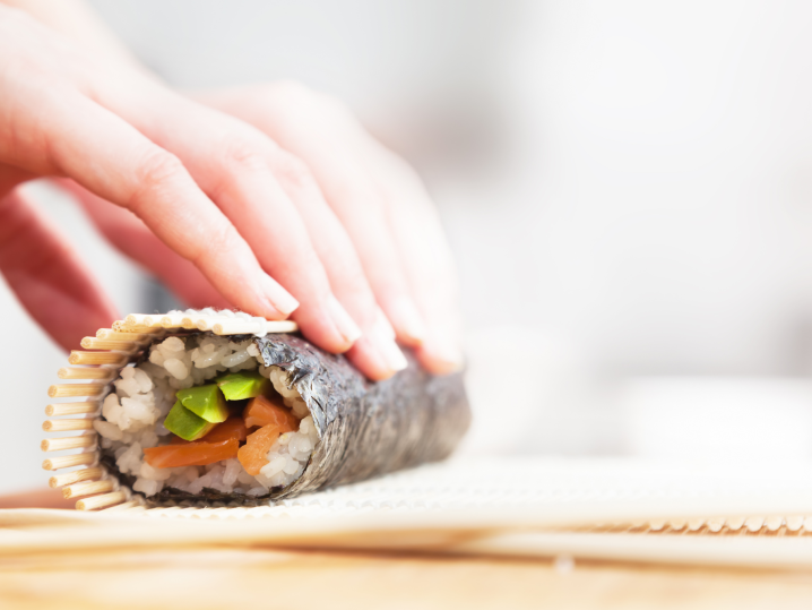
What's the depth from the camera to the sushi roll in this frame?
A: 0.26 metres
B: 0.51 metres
A: 0.26 metres
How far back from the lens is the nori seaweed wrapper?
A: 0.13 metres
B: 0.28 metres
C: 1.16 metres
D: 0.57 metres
B: 0.28 metres
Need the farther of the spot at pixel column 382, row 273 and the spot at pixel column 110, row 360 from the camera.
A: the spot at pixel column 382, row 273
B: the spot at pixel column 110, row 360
A: the spot at pixel column 382, row 273
